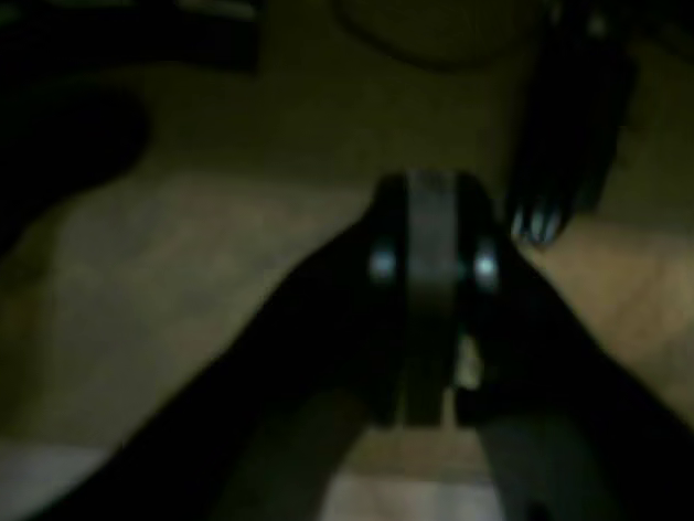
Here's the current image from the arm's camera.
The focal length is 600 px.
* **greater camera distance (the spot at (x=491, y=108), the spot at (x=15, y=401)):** The spot at (x=15, y=401).
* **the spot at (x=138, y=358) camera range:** 14.1 inches.
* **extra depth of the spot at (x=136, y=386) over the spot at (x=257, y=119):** 3.1 inches.
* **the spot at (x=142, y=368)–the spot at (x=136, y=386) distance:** 0.6 inches.
